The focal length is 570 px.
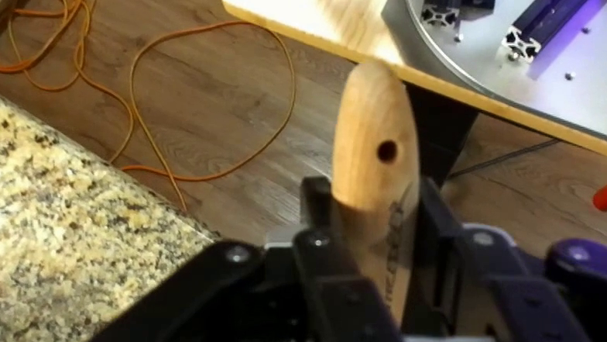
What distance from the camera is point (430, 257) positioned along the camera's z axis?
0.469 feet

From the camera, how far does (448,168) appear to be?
2.285 feet

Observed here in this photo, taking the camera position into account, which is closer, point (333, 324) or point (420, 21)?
point (333, 324)

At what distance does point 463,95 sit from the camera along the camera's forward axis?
424 millimetres

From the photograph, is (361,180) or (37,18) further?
(37,18)

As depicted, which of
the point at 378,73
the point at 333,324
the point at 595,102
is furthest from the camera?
the point at 595,102

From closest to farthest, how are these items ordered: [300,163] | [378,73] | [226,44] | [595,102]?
[378,73]
[595,102]
[300,163]
[226,44]

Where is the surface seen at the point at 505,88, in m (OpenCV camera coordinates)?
(0.141, -0.058, 0.406)

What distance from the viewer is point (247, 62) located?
1417 millimetres

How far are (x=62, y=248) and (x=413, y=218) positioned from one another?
35.3 centimetres

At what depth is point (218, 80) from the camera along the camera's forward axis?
55.42 inches

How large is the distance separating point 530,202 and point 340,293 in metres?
1.27

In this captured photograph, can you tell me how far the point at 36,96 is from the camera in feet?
4.68

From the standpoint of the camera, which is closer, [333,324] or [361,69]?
[333,324]

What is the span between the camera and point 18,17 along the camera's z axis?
1.50m

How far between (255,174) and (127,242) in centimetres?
90.2

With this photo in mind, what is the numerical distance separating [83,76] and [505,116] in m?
1.25

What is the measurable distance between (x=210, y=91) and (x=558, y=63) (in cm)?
108.0

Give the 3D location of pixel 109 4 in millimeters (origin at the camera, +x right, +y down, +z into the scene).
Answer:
(-523, -449, 1497)

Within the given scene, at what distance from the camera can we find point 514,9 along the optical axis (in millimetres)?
422

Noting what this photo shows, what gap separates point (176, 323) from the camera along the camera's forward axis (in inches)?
3.80

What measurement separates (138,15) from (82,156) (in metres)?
1.13

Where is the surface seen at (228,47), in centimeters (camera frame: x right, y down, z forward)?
(-19.3, -31.4, 143.3)
